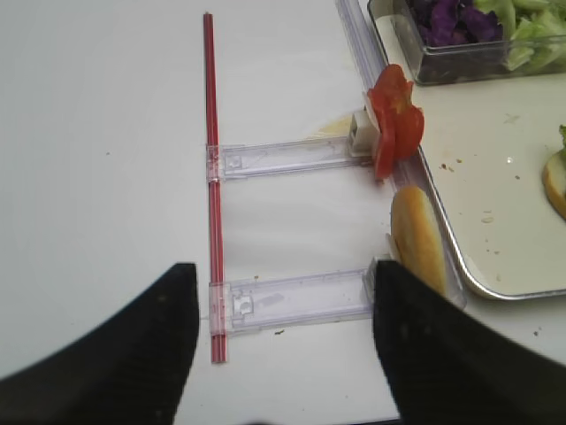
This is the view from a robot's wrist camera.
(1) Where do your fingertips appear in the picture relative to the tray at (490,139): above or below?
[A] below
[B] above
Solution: A
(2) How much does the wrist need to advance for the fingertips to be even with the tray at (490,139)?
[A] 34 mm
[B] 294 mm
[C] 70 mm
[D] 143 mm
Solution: B
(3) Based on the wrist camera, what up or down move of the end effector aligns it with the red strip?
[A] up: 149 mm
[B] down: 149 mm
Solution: B
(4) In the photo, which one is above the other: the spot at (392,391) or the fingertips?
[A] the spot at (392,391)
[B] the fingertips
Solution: B
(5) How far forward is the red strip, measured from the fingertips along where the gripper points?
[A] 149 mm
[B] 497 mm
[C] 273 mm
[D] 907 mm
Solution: A
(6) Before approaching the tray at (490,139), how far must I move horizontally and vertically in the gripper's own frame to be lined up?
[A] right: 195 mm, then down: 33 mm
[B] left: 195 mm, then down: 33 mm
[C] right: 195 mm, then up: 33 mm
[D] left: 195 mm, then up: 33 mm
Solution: A
